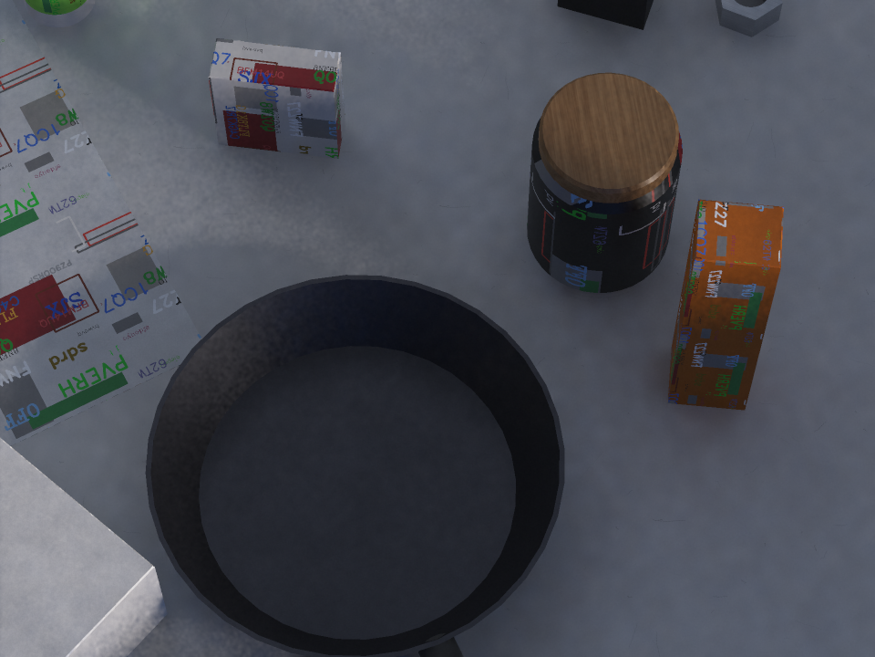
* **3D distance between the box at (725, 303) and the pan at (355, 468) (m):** 0.25
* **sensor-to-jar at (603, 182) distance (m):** 1.49
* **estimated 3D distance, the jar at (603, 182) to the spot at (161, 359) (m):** 0.29
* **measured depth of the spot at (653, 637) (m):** 1.50
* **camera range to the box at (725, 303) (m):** 1.44
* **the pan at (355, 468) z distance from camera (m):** 1.54
